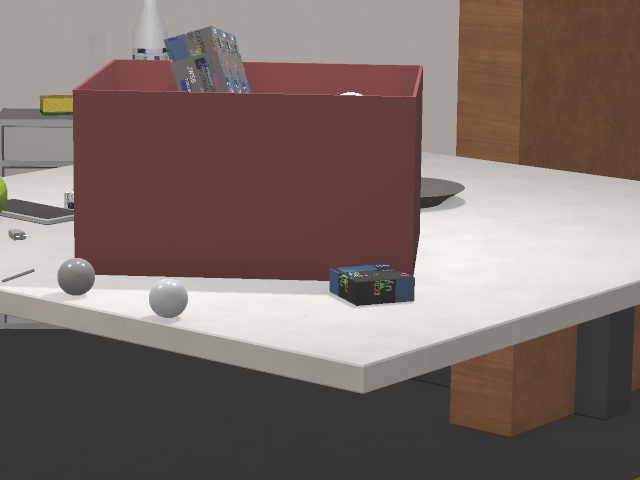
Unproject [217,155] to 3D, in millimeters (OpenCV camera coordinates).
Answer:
(-120, -99, 2663)

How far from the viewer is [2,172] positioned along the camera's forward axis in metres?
4.905

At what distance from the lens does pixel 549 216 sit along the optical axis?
309.7 cm

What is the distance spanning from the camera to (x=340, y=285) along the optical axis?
2.594 metres

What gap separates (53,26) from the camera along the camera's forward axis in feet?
18.702

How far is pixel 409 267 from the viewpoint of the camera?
267.3 cm

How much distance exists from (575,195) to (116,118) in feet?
2.786

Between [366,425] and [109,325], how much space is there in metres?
1.781

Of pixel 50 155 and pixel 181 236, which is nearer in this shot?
pixel 181 236

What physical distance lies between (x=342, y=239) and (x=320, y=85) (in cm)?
33.2

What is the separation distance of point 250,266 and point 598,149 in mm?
1716

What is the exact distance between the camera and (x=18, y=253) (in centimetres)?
281.8

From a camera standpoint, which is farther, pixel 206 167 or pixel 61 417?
pixel 61 417

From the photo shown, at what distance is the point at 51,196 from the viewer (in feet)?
10.508

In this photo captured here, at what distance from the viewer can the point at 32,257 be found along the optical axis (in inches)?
110.05

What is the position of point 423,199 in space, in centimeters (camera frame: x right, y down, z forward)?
(14.1, -5.5, 311.5)

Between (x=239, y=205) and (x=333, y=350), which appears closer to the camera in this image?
(x=333, y=350)
